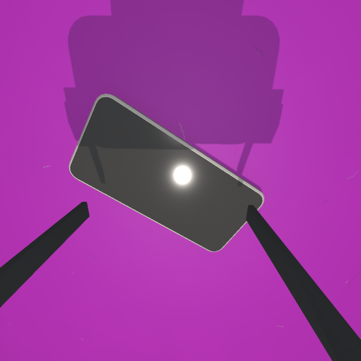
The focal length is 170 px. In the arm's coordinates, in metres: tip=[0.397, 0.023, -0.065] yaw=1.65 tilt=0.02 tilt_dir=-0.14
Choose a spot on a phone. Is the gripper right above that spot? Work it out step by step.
Phone: pixel (161, 175)
Going straight down, the gripper lands at: (171, 190)
Error right in the image ≈ -0.007 m
Error up in the image ≈ 0.013 m
Image right, in the arm's axes = (cos(yaw), sin(yaw)) = (cos(1.65), sin(1.65)) = (-0.079, 0.997)
Image up, in the arm's axes = (-sin(yaw), cos(yaw)) = (-0.997, -0.079)
Move = error right × image right + error up × image up = -0.007 × (-0.079, 0.997) + 0.013 × (-0.997, -0.079) = (-0.012, -0.008) m
Goal = tip + move = (0.397, 0.023) + (-0.012, -0.008) = (0.385, 0.015) m
Distance to move = √((-0.012)² + (-0.008)²) = 0.014 m
Lined up (within 0.02 m)? 0.014 < 0.02, so yes
